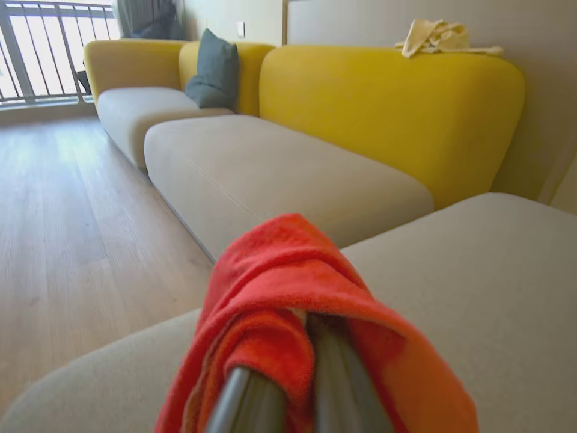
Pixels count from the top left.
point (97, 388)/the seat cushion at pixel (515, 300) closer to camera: Point (97, 388).
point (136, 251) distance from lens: 106.2cm.
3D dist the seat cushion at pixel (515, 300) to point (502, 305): 2.6cm.
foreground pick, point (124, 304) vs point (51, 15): Point (124, 304).
